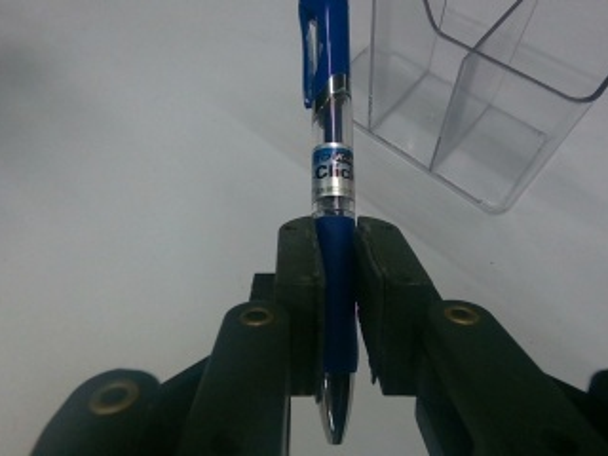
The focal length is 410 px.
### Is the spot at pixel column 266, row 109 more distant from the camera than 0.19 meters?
Yep.

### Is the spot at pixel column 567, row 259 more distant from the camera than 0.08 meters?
Yep.

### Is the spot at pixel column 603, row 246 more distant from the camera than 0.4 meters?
Nope.

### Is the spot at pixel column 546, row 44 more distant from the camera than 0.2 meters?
Yep.

